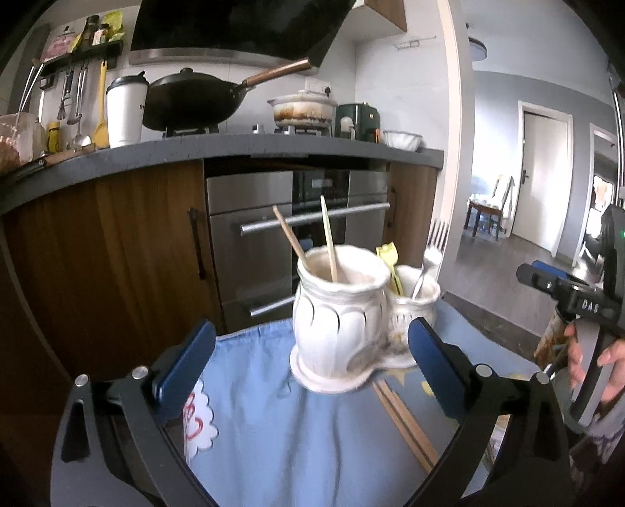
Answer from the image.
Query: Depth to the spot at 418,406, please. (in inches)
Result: Roughly 8.7in from the viewpoint.
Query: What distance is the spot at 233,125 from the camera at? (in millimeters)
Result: Its depth is about 897mm.
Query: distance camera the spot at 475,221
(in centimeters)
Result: I'd estimate 245.4cm.
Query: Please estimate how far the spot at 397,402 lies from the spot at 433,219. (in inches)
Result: About 41.6in, straight-line.
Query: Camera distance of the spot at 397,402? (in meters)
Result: That's 0.228m.
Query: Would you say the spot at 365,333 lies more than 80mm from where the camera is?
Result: yep
